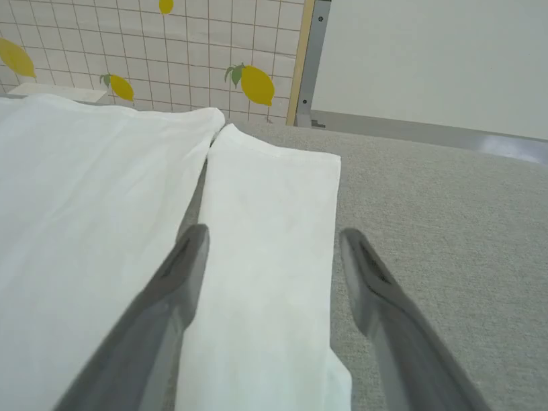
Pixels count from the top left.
Question: How far from the camera would you say point column 495, row 144 is? [mm] Reply in plain English.
Answer: From where the picture was taken, point column 495, row 144 is about 1072 mm away.

Question: How far from the camera would you say point column 144, row 127 is? [mm] Reply in plain English.
Answer: From where the picture was taken, point column 144, row 127 is about 273 mm away.

Question: How far from the camera would you say point column 464, row 207 is? [mm] Reply in plain English.
Answer: From where the picture was taken, point column 464, row 207 is about 250 mm away.

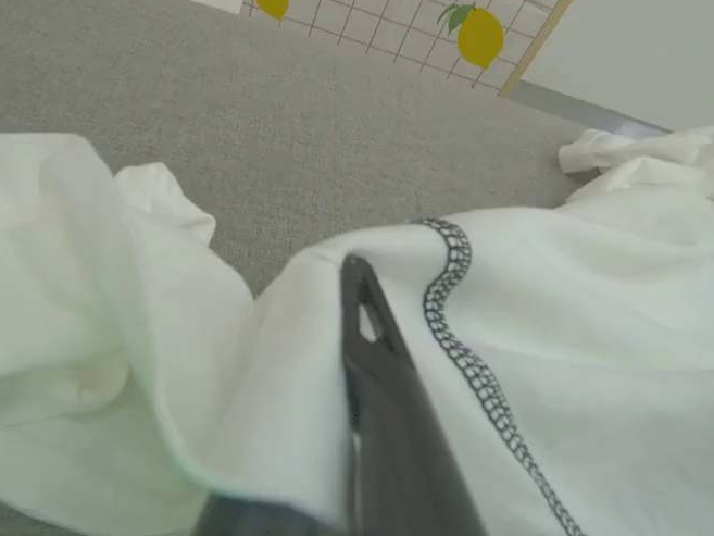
Question: How far from the camera would you say point column 572, row 104 is? [mm] Reply in plain English.
Answer: From where the picture was taken, point column 572, row 104 is about 1168 mm away.

Question: How far from the camera would you say point column 535, row 140 is? [mm] Reply in plain English.
Answer: From where the picture was taken, point column 535, row 140 is about 353 mm away.

Question: How far from the camera would you say point column 639, row 181 is? [mm] Reply in plain English.
Answer: From where the picture was taken, point column 639, row 181 is about 307 mm away.

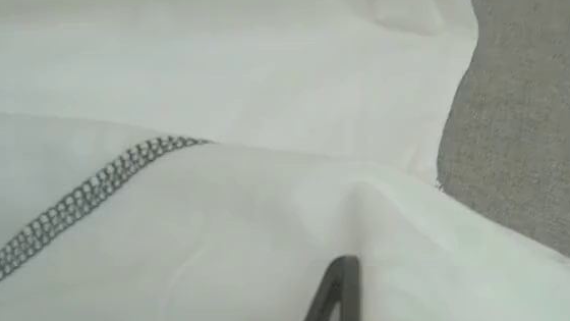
Question: How far from the camera would you say point column 556, row 118 is? [mm] Reply in plain English.
Answer: From where the picture was taken, point column 556, row 118 is about 190 mm away.

Question: How far from the camera would you say point column 525, row 138 is? [mm] Reply in plain English.
Answer: From where the picture was taken, point column 525, row 138 is about 185 mm away.

Question: How far from the camera would you say point column 469, row 117 is? [mm] Reply in plain English.
Answer: From where the picture was taken, point column 469, row 117 is about 192 mm away.

